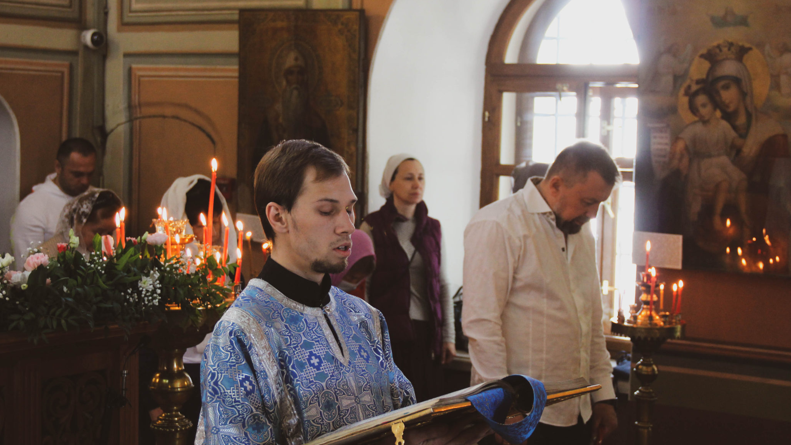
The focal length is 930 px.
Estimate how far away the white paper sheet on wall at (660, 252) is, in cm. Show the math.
Opposite edges: (632, 249), (682, 249)
Physical size: about 25.8 cm
Size in pixels = 682 - 632 = 50 px
Distance = focal length * physical size / size in pixels = 930 * 25.8 / 50 = 479.9 cm
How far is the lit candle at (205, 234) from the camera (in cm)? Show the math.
Opposite edges: (201, 212), (207, 255)
Physical size: about 16.3 cm
Size in pixels = sqrt((207 - 201)^2 + (255 - 212)^2) = 43 px
Distance = focal length * physical size / size in pixels = 930 * 16.3 / 43 = 352.5 cm
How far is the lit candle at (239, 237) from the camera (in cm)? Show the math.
Opposite edges: (239, 219), (239, 256)
Physical size: about 13.0 cm
Size in pixels = 256 - 219 = 37 px
Distance = focal length * physical size / size in pixels = 930 * 13.0 / 37 = 326.8 cm
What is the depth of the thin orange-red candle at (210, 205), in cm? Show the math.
Opposite edges: (214, 158), (207, 250)
Physical size: about 29.5 cm
Size in pixels = sqrt((214 - 207)^2 + (250 - 158)^2) = 92 px
Distance = focal length * physical size / size in pixels = 930 * 29.5 / 92 = 298.2 cm
